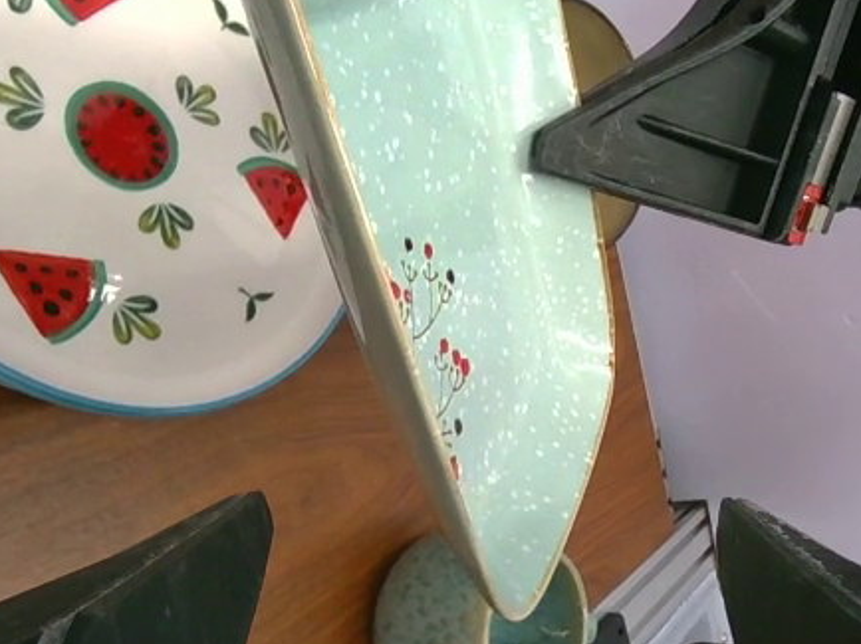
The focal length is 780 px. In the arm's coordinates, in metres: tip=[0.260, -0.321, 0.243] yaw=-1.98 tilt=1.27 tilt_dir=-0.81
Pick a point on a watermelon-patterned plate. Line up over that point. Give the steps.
Watermelon-patterned plate: at (104, 240)
Spot straight below the gripper: (9, 542)
Gap right in the image ≈ 0.000 m
Gap up in the image ≈ 0.109 m
Image right, in the arm's axes = (cos(yaw), sin(yaw)) = (cos(-1.98), sin(-1.98)) = (-0.398, -0.917)
Image up, in the arm's axes = (-sin(yaw), cos(yaw)) = (0.917, -0.398)
Move = gap right * image right + gap up * image up = 0.000 * (-0.398, -0.917) + 0.109 * (0.917, -0.398) = (0.100, -0.043) m
Target = tip + move = (0.260, -0.321) + (0.100, -0.043) = (0.360, -0.364) m
Length of the move = sqrt(0.100^2 + (-0.043)^2) = 0.109 m
Lined up before moving (within 0.02 m)? 0.109 >= 0.02, so no
